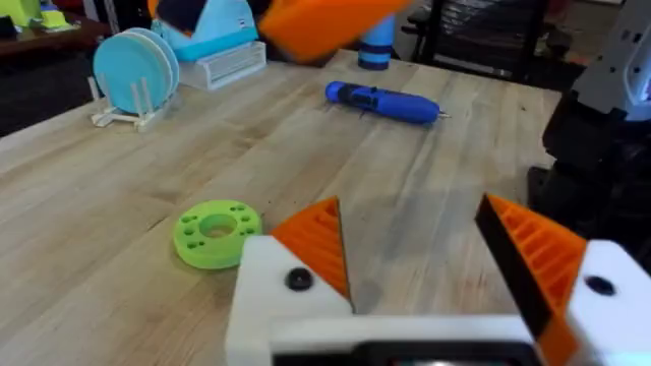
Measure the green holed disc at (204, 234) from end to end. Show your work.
True span ≈ 8.7 cm
Edges: (173, 234), (259, 234)
Span in pixels = 259 - 173 = 86 px
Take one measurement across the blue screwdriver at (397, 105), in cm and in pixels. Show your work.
True span ≈ 23.5 cm
Edges: (326, 91), (449, 116)
Span in pixels = √((449 - 326)² + (116 - 91)²) = 126 px
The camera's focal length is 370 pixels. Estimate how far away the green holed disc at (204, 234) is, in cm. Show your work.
Depth = focal length × true span / span in pixels = 370 × 8.7 / 86 = 37.4 cm
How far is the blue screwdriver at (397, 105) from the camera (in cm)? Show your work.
Depth = focal length × true span / span in pixels = 370 × 23.5 / 126 = 69.0 cm
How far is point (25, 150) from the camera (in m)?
0.52
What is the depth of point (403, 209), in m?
0.46
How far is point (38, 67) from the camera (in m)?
2.99
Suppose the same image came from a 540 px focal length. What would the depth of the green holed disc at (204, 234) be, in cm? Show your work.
Depth = focal length × true span / span in pixels = 540 × 8.7 / 86 = 54.6 cm
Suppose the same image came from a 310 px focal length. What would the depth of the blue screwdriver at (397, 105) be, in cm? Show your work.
Depth = focal length × true span / span in pixels = 310 × 23.5 / 126 = 57.8 cm
